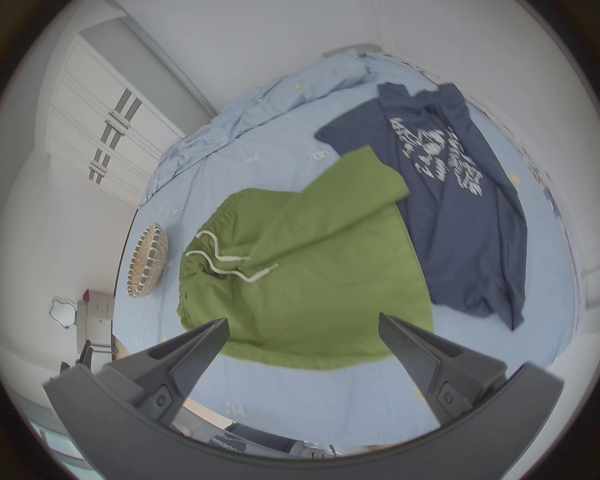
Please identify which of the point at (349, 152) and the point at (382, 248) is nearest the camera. The point at (382, 248)
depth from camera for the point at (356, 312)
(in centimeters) 20.6 centimeters
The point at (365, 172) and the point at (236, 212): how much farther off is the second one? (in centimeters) 10.8 centimeters
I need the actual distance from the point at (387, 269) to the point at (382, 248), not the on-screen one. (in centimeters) 3.2 centimeters
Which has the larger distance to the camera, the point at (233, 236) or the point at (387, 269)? The point at (233, 236)
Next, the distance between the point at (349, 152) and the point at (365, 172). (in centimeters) 8.0 centimeters
